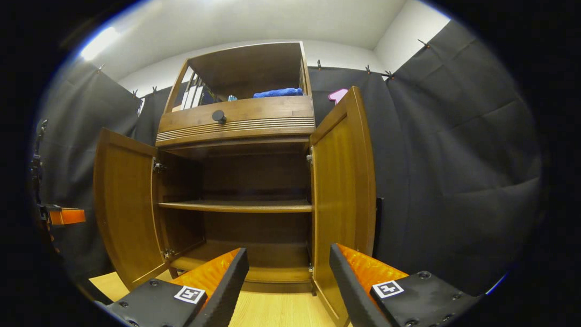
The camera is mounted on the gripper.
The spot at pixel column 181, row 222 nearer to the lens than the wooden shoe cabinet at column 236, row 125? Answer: no
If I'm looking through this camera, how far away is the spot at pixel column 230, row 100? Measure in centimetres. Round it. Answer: 85 cm
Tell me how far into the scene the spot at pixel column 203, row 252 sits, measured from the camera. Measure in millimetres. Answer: 613 mm
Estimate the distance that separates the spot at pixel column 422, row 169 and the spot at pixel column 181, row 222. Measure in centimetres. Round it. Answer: 131 cm
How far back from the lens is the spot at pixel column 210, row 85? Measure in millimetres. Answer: 935 mm
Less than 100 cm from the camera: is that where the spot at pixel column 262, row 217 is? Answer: yes
